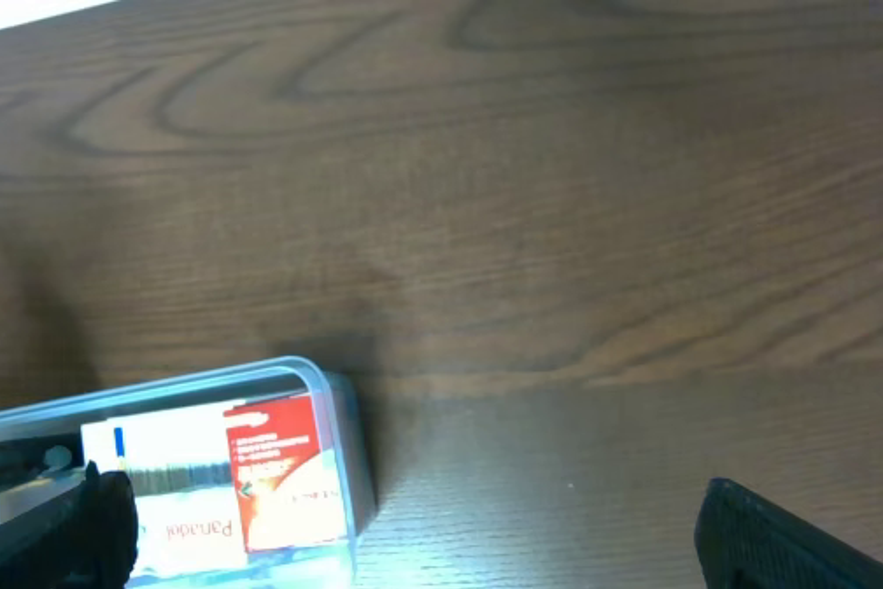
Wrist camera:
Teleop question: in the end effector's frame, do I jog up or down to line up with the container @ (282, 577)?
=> down
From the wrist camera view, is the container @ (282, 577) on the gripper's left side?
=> yes
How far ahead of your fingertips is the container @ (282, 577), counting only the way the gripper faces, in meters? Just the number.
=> 0.18
